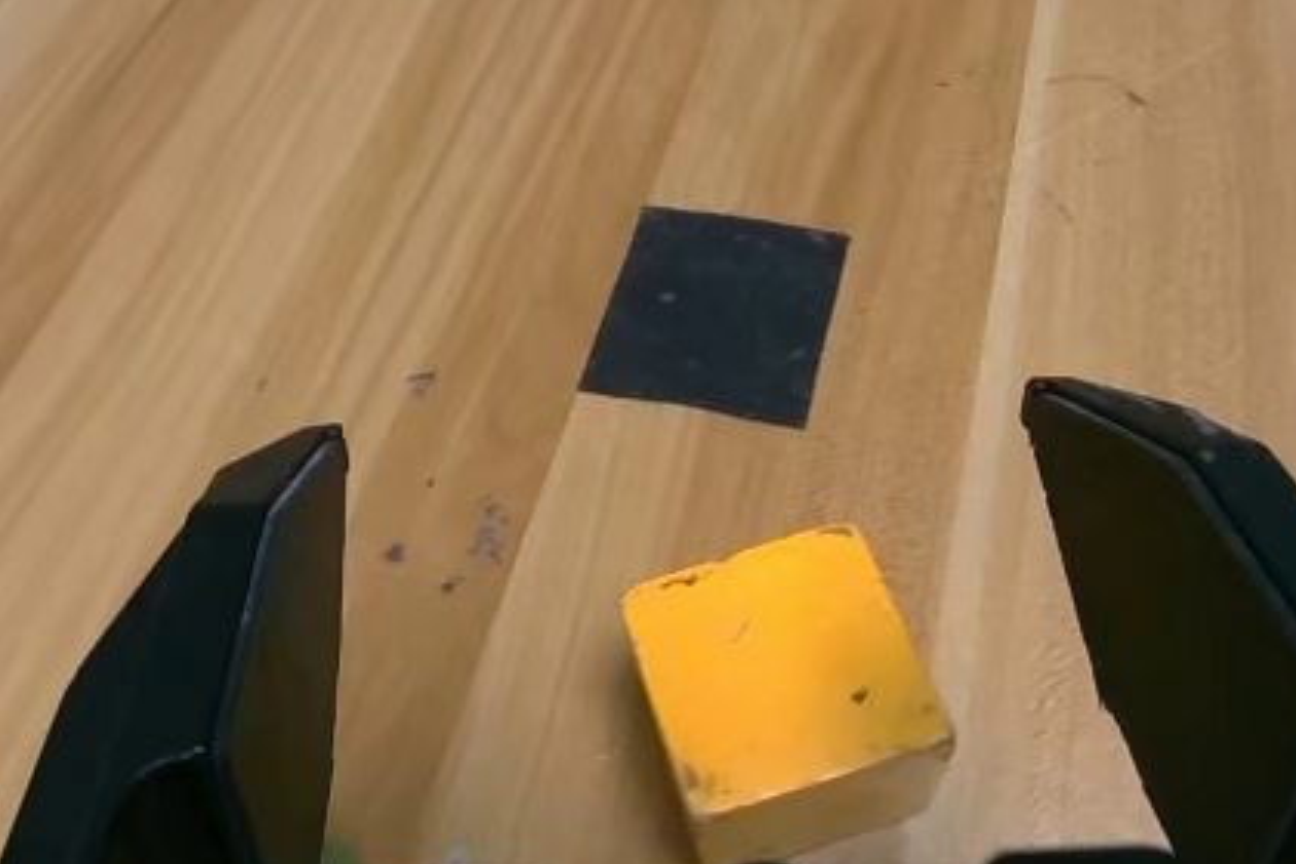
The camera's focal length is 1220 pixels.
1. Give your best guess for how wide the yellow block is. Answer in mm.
42 mm
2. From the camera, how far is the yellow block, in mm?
187 mm
